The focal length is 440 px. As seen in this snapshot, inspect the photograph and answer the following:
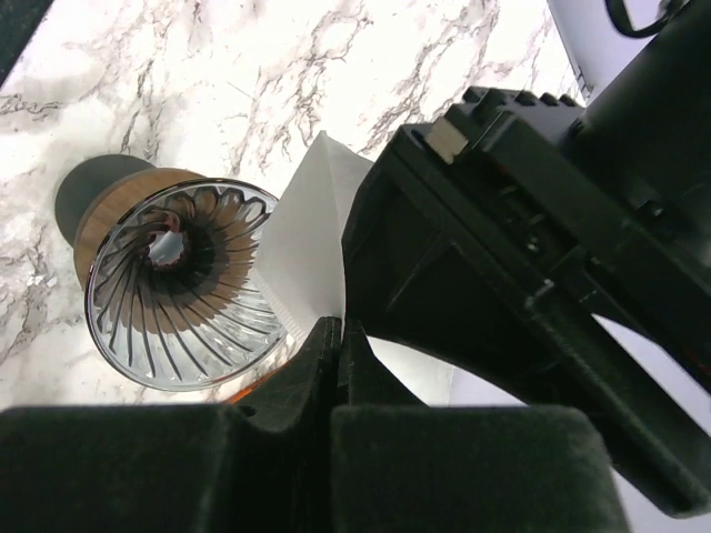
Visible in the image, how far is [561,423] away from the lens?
32 millimetres

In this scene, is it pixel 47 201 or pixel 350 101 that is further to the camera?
pixel 350 101

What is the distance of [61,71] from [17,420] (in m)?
0.363

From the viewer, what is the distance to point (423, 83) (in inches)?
20.75

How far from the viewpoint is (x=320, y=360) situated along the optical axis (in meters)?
0.100

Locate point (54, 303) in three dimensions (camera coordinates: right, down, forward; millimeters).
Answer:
(-246, 28, 349)

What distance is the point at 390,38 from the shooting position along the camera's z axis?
474mm

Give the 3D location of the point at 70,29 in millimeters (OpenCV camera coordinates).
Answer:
(-202, -168, 301)

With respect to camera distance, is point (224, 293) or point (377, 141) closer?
point (224, 293)

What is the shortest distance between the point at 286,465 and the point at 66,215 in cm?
34.6

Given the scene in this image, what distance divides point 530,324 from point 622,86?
0.058 metres

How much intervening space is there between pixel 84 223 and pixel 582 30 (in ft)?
2.645

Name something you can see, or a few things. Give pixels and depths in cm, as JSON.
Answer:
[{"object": "dripper", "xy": [183, 283], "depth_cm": 26.9}, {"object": "coffee filter", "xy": [306, 240], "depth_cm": 15.8}]

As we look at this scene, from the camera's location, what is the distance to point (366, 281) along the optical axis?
0.142 meters

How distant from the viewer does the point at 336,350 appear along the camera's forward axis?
10.8cm

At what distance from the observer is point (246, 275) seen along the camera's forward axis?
0.268 m

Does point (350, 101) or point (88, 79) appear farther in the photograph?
point (350, 101)

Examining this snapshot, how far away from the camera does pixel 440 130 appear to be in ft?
0.323
